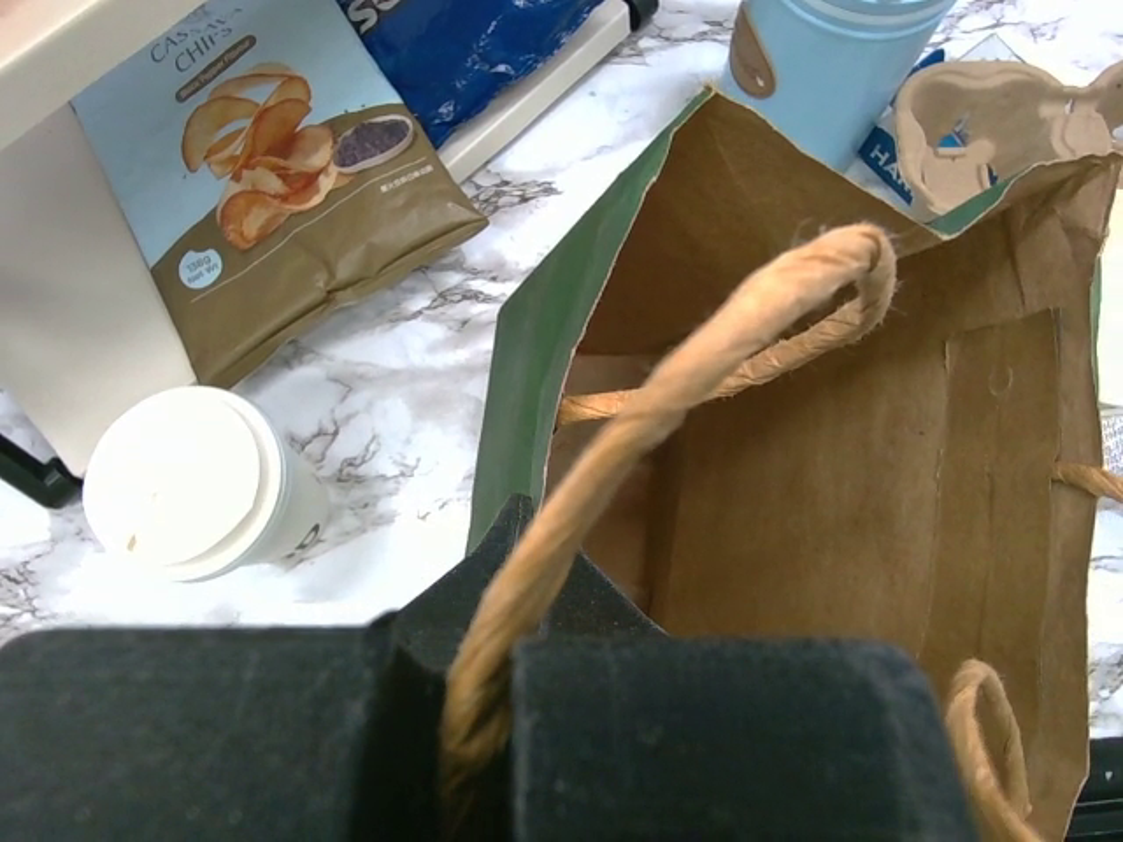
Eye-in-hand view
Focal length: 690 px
I'm wondering whether the white lid @ (172, 478) is less wide than 1 inch. Write 1 for yes and 0 for no. 0
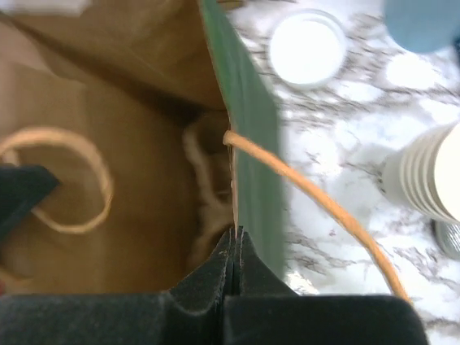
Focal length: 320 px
I'm wondering whether the round white lid is less wide than 2 inches. Write 1 for yes and 0 for no. 0
